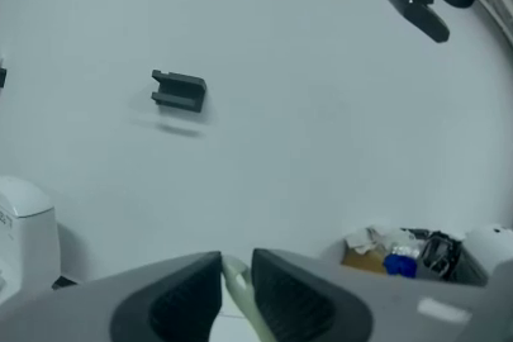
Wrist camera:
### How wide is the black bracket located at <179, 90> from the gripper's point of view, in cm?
11

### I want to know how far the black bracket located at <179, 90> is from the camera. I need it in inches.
25

